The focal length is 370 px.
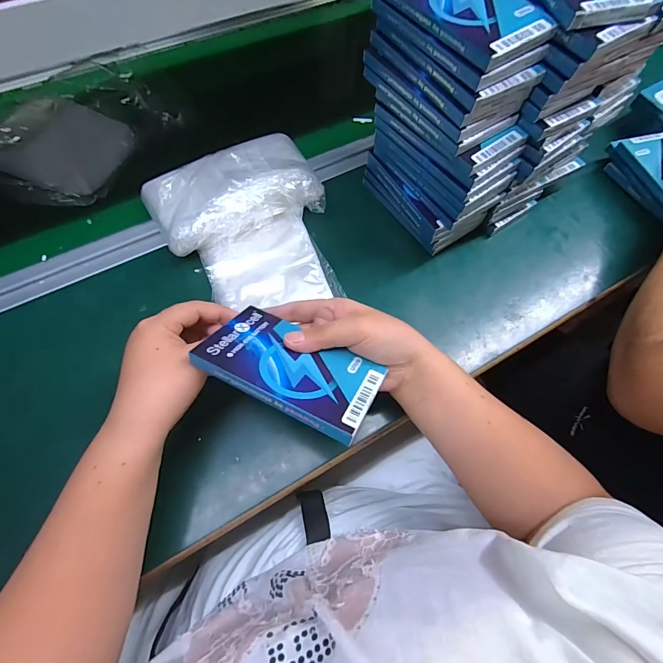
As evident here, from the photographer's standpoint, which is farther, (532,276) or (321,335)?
(532,276)

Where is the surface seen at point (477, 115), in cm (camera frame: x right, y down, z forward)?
(11.8, -17.5, 29.5)

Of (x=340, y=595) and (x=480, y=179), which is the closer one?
(x=340, y=595)

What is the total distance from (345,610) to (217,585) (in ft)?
0.645

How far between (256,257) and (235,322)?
124 mm

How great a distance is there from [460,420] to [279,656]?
0.192 metres

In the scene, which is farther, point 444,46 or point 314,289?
point 314,289

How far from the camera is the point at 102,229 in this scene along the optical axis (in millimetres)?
443

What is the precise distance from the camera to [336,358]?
29.8cm

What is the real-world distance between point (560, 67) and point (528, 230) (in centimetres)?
18.5

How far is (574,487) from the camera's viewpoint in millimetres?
285

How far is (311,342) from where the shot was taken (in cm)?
29.4

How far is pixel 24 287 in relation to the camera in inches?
16.04

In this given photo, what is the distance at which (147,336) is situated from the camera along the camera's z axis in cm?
28.0

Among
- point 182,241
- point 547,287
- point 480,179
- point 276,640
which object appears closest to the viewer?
point 276,640

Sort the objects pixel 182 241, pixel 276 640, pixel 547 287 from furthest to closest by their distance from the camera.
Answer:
pixel 547 287 > pixel 182 241 > pixel 276 640

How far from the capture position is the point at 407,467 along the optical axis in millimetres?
508

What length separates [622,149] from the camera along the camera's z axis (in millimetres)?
455

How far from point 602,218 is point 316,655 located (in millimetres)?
535

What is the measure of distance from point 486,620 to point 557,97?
1.218ft

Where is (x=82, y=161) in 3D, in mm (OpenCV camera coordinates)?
(-286, -196, 431)

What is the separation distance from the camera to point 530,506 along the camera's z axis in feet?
0.919

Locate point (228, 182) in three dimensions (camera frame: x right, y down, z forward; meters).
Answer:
(-0.108, -0.158, 0.391)
